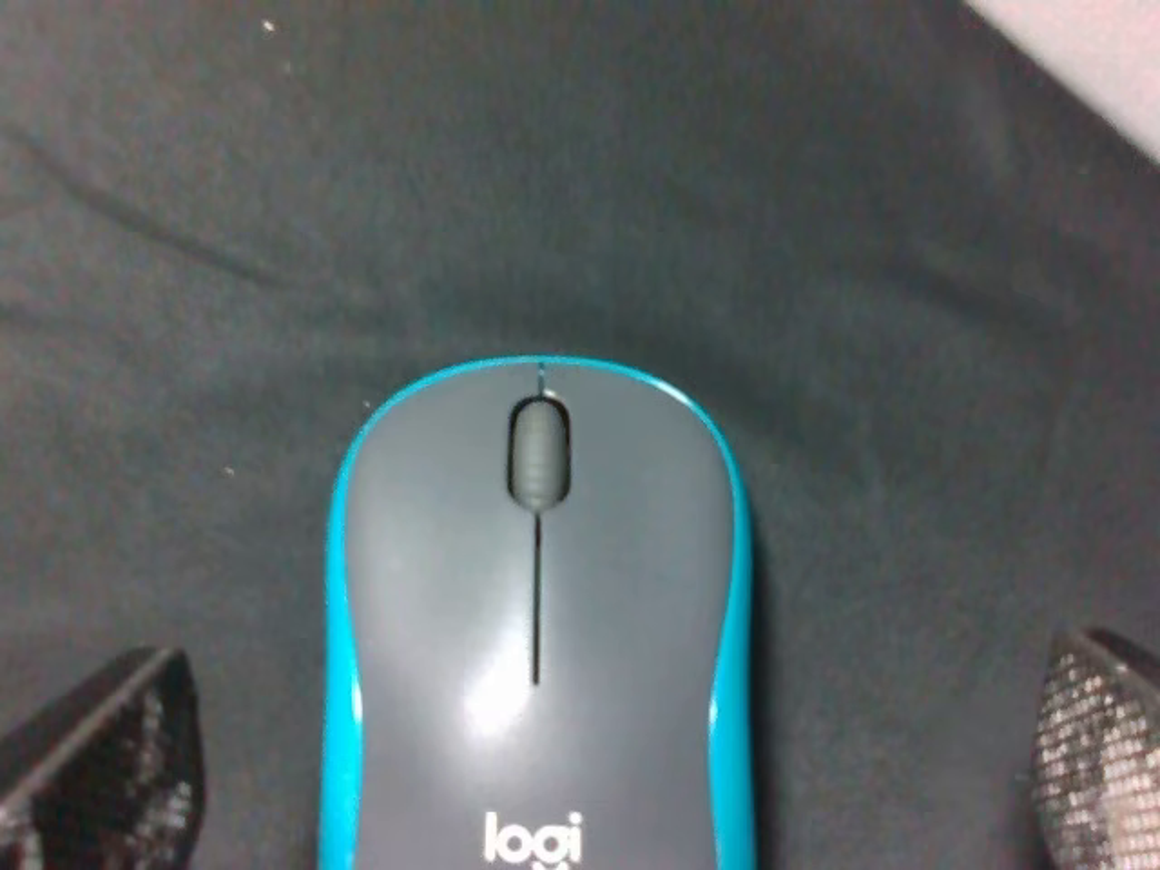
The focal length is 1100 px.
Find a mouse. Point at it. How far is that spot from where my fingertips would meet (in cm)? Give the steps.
Where the fingertips would meet: pixel (605, 712), depth ≈ 12.0 cm
Mouse: pixel (541, 548), depth ≈ 13.8 cm
Forward = object depth − fingertip depth = 13.8 − 12.0 = 1.8 cm
Right of the fingertips ≈ -0.8 cm
Down from the fingertips ≈ -1.6 cm
Straight-line distance = √(forward² + right² + down²) = √(1.8² + (-0.8)² + (-1.6)²) = 2.5 cm
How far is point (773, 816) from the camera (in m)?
0.162
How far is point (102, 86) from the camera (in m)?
0.183
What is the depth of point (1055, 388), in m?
0.179
